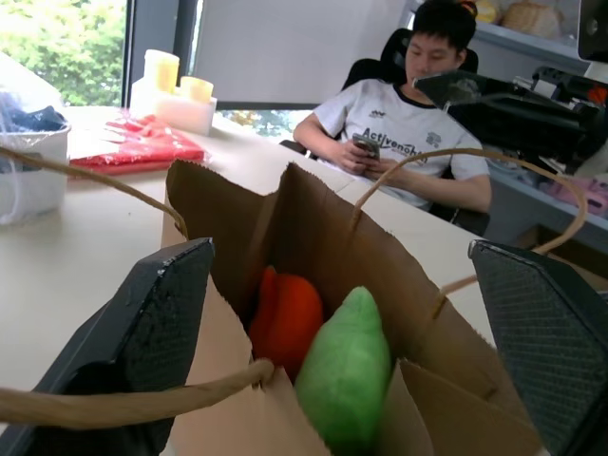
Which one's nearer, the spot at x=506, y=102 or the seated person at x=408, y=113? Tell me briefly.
The spot at x=506, y=102 is closer to the camera.
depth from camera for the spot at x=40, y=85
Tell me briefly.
15.2 inches or so.
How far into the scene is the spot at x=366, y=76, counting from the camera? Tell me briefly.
43.1 inches or so.
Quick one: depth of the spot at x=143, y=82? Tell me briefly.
The spot at x=143, y=82 sits about 25.9 inches away.
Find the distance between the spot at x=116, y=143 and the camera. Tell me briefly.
Approximately 21.1 inches.
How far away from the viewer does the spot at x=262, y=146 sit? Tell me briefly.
Maybe 31.4 inches.
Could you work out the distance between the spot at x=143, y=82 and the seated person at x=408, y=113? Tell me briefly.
Approximately 26.6 inches.
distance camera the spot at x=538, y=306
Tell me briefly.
Around 2.9 inches.
